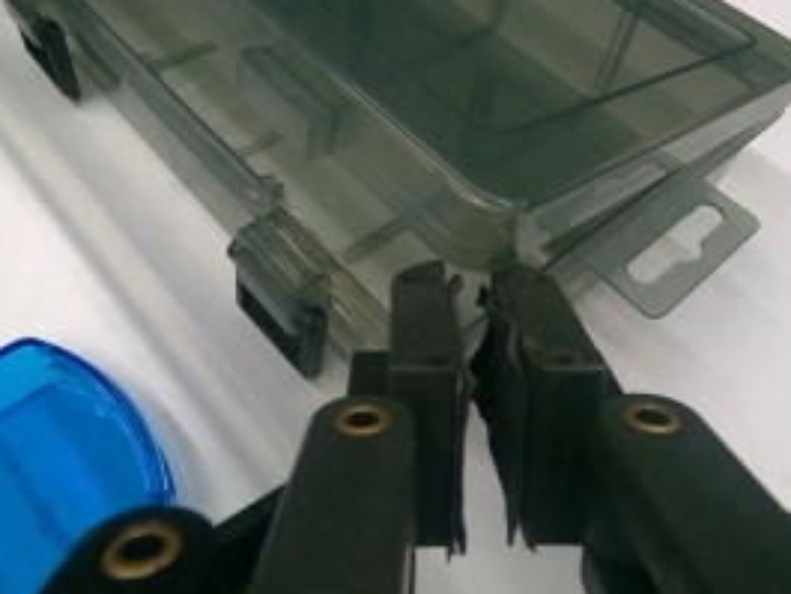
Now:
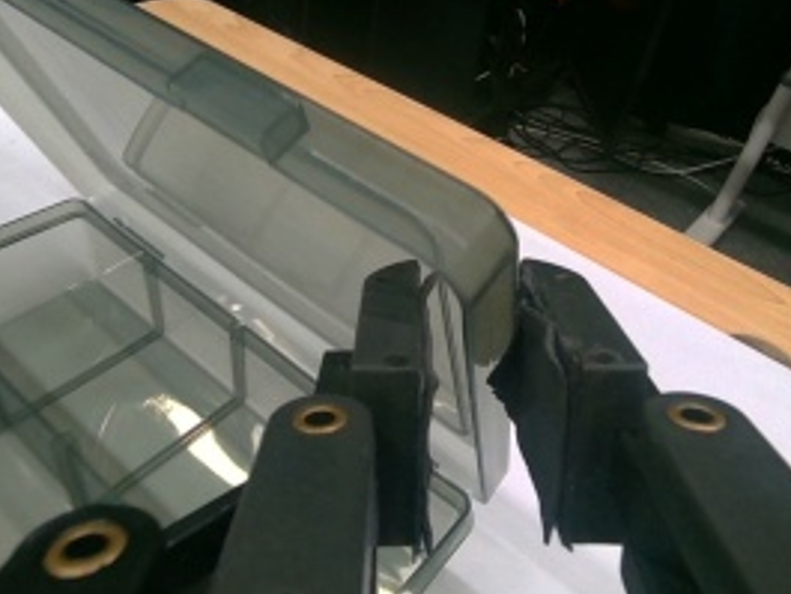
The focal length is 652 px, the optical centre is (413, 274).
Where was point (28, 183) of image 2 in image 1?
out of view
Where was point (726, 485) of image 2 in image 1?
on the gripper
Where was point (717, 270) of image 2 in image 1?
out of view
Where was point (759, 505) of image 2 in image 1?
on the gripper
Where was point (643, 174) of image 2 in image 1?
out of view
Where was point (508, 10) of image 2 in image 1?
out of view
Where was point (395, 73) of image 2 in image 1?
out of view
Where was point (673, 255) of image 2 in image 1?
out of view
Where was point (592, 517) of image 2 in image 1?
on the gripper
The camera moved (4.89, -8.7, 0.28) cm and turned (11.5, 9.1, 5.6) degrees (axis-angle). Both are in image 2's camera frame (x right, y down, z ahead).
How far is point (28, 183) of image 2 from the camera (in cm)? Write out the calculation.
Same point in image 1: out of view, so can't triangulate
Estimated depth ≈ 32.5 cm
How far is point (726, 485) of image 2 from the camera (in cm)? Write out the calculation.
Same point in image 1: it moves with the camera, so can't triangulate
Estimated depth ≈ 5.8 cm
